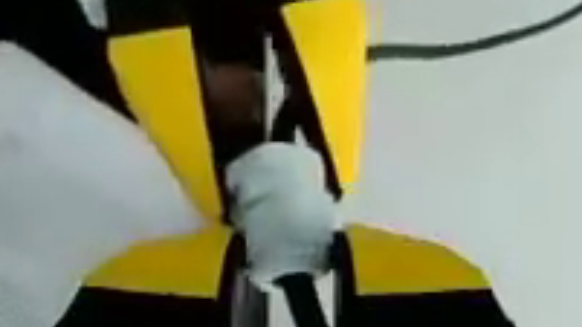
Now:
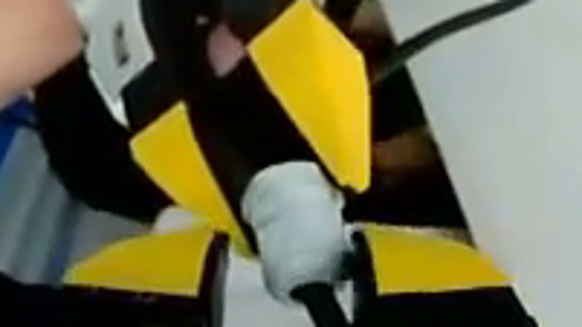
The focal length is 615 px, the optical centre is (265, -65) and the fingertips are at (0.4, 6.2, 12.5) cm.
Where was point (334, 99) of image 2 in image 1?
[349, 99]
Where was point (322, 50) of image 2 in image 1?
[353, 49]
